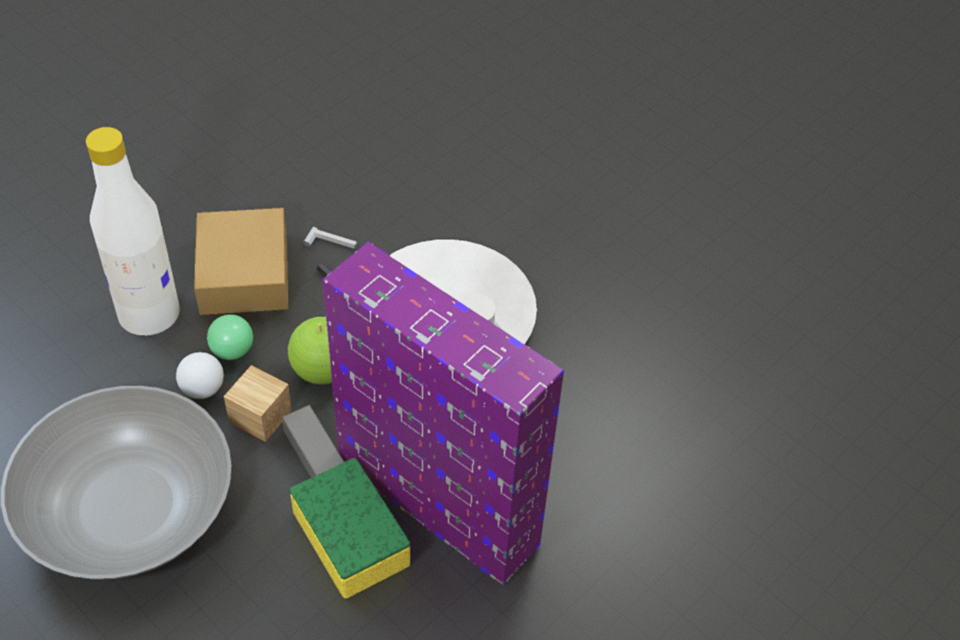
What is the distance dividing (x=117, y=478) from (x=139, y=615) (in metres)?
0.14

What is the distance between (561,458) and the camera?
47.42 inches

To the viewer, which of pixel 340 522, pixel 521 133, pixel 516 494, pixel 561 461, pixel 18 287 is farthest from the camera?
pixel 521 133

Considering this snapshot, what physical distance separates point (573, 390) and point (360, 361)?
0.28 m

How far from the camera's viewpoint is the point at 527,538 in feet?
3.62

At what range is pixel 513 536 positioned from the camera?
106.7 centimetres

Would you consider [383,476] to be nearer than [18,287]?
Yes

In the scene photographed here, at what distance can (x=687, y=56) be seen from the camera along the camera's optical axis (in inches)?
61.72

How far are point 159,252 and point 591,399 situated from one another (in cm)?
42.6

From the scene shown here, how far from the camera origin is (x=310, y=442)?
1177 millimetres

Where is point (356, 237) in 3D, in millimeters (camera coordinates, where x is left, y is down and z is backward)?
(129, -86, -1368)

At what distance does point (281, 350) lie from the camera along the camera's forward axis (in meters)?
1.27

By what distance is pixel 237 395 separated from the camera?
46.72 inches

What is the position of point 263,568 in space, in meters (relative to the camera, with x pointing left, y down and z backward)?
(0.185, 0.213, -1.124)

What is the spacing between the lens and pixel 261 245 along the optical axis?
1.30m

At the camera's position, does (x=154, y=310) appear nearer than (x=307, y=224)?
Yes

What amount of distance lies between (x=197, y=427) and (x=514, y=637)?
1.106ft
